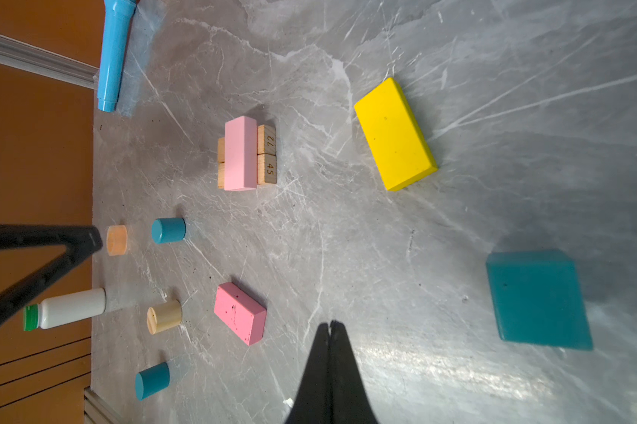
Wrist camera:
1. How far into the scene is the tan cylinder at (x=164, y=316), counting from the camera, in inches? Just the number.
12.3
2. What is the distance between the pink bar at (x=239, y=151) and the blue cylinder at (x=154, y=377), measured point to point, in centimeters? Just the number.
32.1
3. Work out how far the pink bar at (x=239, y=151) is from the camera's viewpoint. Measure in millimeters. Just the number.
222
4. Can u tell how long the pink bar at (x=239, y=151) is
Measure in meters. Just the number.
0.061
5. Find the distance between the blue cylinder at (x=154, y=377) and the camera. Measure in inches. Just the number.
13.0
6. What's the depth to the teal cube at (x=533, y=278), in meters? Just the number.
0.101
